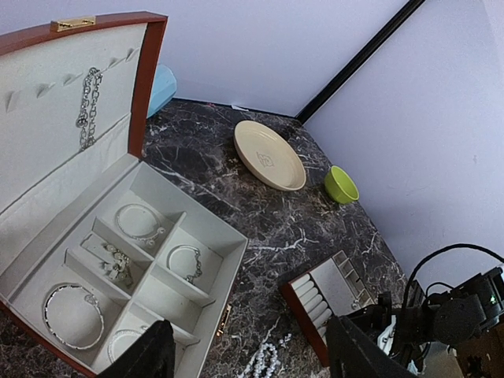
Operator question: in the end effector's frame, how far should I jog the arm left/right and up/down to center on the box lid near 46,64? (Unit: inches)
Left 5.0 in; up 4.3 in

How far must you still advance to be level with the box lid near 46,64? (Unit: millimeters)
82 mm

